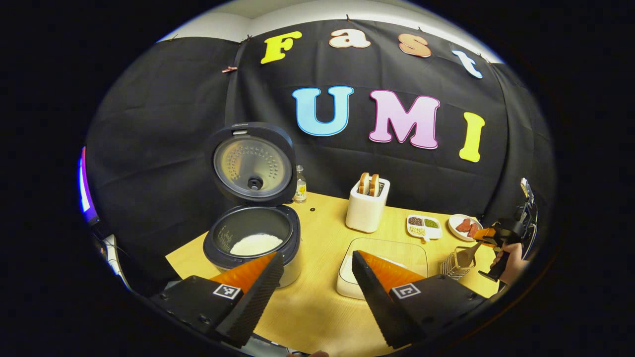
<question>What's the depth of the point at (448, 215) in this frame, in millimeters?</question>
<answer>Close to 583 millimeters.</answer>
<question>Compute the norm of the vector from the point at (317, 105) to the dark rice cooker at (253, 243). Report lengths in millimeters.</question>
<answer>About 747 millimeters, straight-line.</answer>
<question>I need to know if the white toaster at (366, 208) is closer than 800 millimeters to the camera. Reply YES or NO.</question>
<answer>YES</answer>
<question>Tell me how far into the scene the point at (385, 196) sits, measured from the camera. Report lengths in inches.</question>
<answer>19.6 inches.</answer>
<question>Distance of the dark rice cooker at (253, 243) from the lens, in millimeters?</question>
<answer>About 392 millimeters.</answer>
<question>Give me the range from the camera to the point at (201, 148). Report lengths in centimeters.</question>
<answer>About 76.0 centimeters from the camera.</answer>
